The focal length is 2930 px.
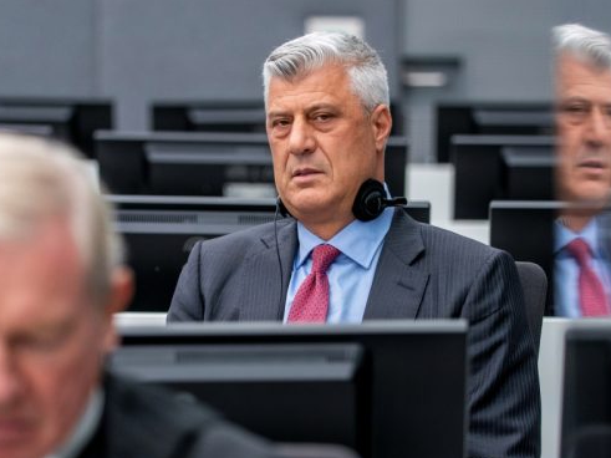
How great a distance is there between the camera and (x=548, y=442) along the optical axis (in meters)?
4.96

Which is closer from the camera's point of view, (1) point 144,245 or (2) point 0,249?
(2) point 0,249

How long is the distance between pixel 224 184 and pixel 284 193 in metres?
2.15

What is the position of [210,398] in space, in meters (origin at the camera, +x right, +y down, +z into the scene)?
(-0.09, 0.16, 2.84)

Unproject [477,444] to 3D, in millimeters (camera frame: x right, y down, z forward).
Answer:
(241, 303, 4112)

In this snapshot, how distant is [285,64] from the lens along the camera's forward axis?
4.71 meters

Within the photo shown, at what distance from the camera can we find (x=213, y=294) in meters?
4.61

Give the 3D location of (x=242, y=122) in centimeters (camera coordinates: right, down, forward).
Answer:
(-20, -33, 914)

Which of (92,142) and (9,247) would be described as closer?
(9,247)

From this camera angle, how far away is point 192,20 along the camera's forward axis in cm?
1449

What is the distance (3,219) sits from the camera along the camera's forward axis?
2189mm

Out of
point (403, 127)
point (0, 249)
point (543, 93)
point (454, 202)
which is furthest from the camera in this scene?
point (543, 93)

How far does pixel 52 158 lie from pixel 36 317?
0.14m

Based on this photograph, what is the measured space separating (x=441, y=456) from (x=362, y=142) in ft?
6.07

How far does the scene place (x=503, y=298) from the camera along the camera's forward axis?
4355 millimetres

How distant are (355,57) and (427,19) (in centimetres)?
1480

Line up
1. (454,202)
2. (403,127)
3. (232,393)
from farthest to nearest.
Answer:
(403,127)
(454,202)
(232,393)

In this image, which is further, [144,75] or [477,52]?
[477,52]

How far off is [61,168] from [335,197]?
2436mm

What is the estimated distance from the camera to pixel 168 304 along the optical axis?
5259 millimetres

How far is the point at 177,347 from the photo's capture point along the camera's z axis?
2903 mm

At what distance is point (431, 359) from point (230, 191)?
13.2 feet

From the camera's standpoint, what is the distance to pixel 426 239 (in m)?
4.56
